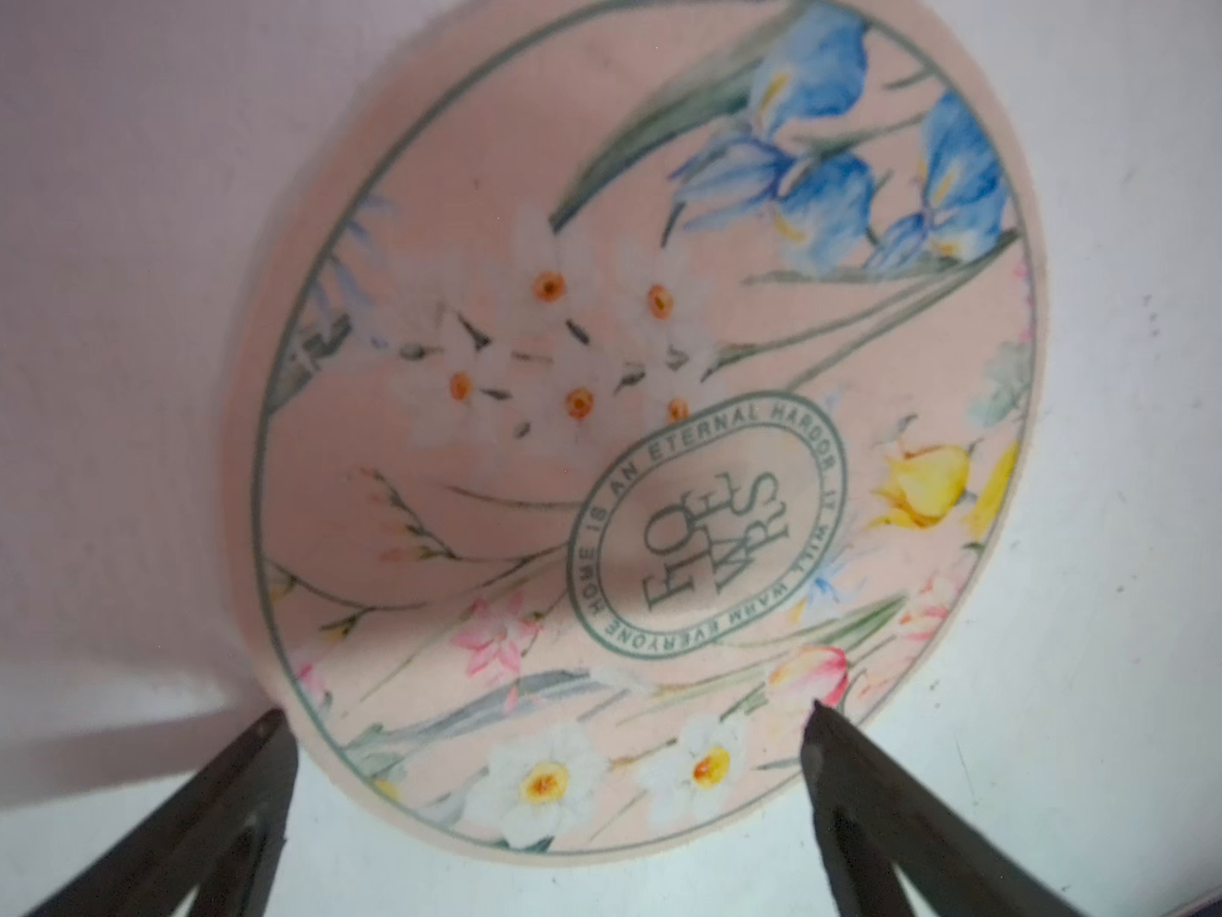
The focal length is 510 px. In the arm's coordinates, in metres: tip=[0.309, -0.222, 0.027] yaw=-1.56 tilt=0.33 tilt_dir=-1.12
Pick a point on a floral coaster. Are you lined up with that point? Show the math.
Floral coaster: at (636, 383)
Where the gripper would land: (521, 684)
Gap right in the picture ≈ 0.022 m
Gap up in the picture ≈ 0.059 m
Picture right, in the arm's axes = (cos(yaw), sin(yaw)) = (cos(-1.56), sin(-1.56)) = (0.011, -1.000)
Picture up, in the arm's axes = (-sin(yaw), cos(yaw)) = (1.000, 0.011)
Move = gap right × picture right + gap up × picture up = 0.022 × (0.011, -1.000) + 0.059 × (1.000, 0.011) = (0.059, -0.021) m
Target = tip + move = (0.309, -0.222) + (0.059, -0.021) = (0.368, -0.243) m
Length of the move = √(0.059² + (-0.021)²) = 0.063 m
Lined up (within 0.02 m)? 0.063 ≥ 0.02, so no
